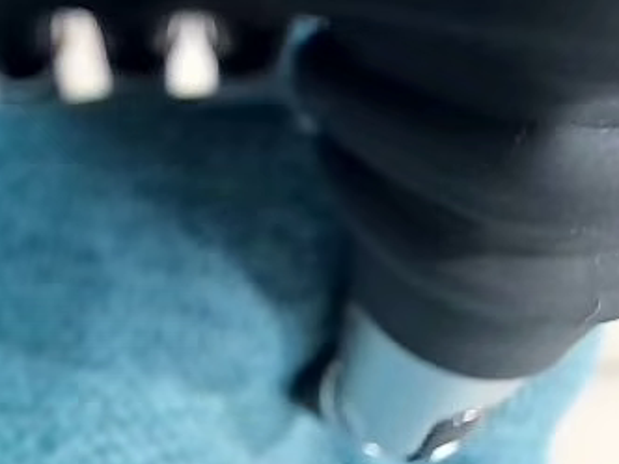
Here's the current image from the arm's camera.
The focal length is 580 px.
How far from the camera would you say the spot at pixel [582, 289] is in metres?
0.067

For this image, determine the depth of the spot at pixel [554, 140]. (Unit: metres)
0.059

How far into the scene is the spot at pixel [476, 250], counting from the camera in metres?
0.064

Estimate depth: the spot at pixel [489, 353]. (Unit: metres)
0.069

What depth would a depth sensor at the camera report for the spot at pixel [487, 381] in metres?
0.072

